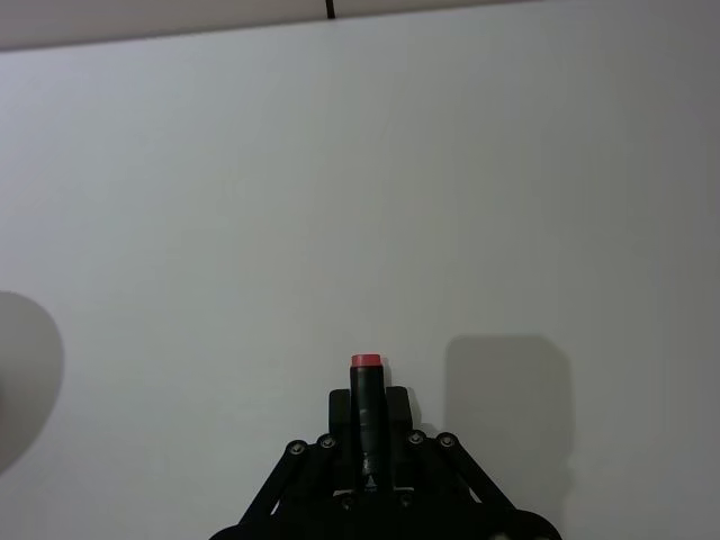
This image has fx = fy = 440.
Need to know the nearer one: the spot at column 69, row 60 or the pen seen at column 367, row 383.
The pen seen at column 367, row 383.
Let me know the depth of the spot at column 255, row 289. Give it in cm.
19.0 cm.
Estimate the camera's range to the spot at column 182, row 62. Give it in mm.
234 mm.
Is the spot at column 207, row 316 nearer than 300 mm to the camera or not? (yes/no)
Yes.
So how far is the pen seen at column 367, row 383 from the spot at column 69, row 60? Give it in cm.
23.6 cm.
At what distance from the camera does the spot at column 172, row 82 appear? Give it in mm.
229 mm.
